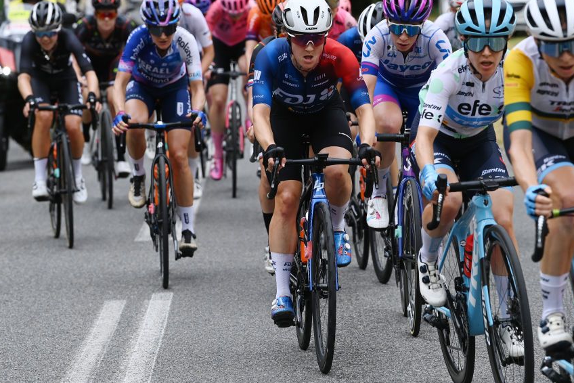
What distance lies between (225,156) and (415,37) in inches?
425

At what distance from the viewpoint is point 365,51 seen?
17005 mm

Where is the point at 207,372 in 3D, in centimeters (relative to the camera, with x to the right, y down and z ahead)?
(-43, 97, 1270)

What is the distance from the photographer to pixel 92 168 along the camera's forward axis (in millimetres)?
31135

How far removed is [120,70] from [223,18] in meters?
8.31

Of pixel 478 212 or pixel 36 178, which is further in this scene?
pixel 36 178

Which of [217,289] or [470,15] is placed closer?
[470,15]

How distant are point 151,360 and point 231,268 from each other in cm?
529

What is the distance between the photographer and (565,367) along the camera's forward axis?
399 inches

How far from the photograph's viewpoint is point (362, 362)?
42.8ft

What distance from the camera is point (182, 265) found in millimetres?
18806

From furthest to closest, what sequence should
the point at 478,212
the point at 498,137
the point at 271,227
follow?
the point at 498,137 > the point at 271,227 > the point at 478,212

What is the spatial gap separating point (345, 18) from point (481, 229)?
1072 centimetres

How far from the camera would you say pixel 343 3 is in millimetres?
23161

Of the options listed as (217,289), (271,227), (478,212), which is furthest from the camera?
(217,289)

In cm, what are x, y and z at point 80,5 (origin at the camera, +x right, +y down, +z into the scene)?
(-415, -375, 4746)

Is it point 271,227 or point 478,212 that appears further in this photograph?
point 271,227

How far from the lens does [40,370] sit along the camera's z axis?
12841mm

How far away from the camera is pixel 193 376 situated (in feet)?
41.2

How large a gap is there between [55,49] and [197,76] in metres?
3.17

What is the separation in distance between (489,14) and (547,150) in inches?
32.9

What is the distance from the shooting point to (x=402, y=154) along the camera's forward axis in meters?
15.6

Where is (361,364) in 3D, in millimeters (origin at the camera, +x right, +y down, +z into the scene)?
(410, 947, 12958)
